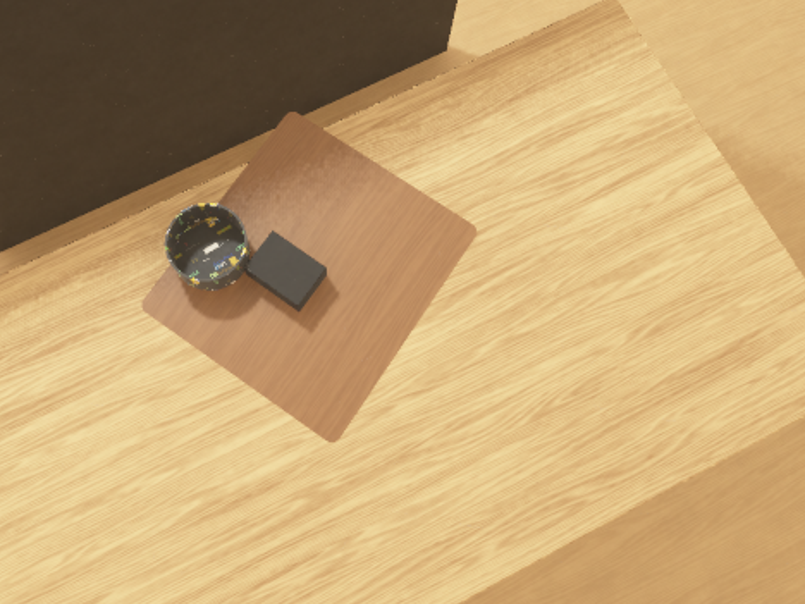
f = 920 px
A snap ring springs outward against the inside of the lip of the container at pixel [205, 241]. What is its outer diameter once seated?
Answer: 94 millimetres
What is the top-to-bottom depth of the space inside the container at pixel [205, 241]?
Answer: 48 millimetres
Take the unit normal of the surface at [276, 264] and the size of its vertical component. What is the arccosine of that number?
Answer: 0°
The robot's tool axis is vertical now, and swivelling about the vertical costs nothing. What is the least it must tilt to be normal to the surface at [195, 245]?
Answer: 0°
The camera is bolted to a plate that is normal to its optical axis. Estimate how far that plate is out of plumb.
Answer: 77°
